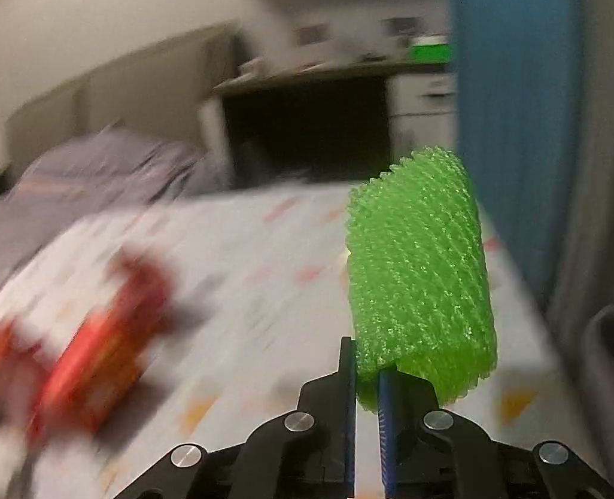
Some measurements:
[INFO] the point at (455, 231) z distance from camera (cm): 12
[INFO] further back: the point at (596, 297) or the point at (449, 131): point at (449, 131)
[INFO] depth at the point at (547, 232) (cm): 46
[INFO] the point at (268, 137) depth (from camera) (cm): 163
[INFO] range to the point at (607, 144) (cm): 28
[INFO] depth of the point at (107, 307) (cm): 39
